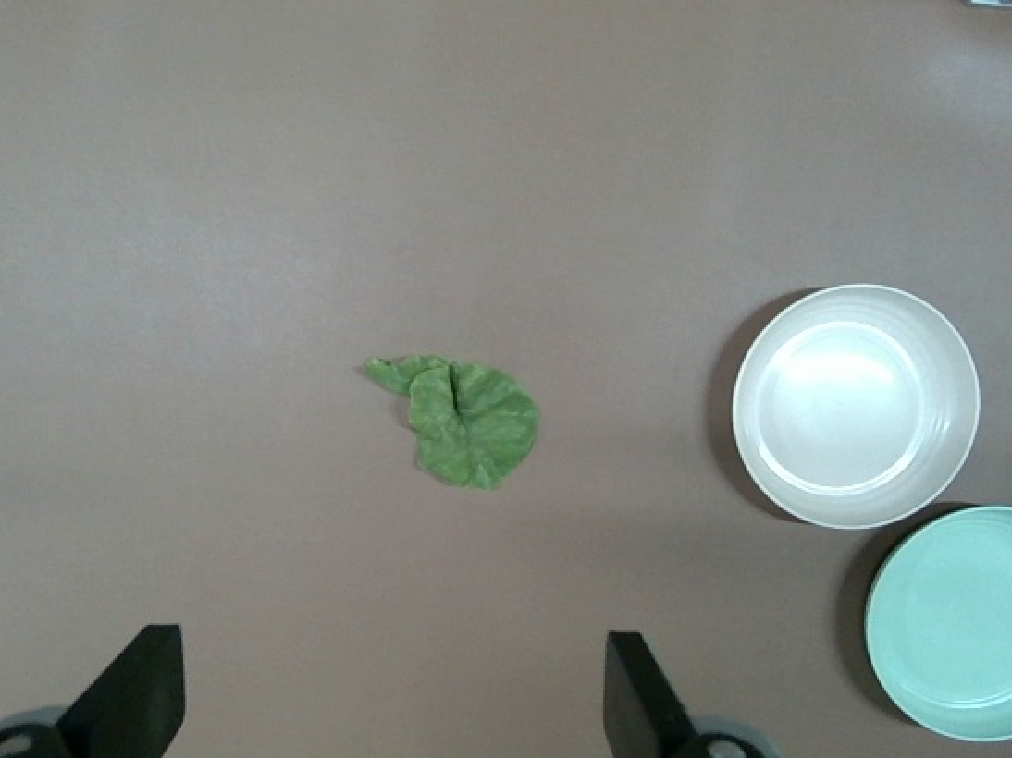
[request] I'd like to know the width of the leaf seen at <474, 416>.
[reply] 10.5 centimeters
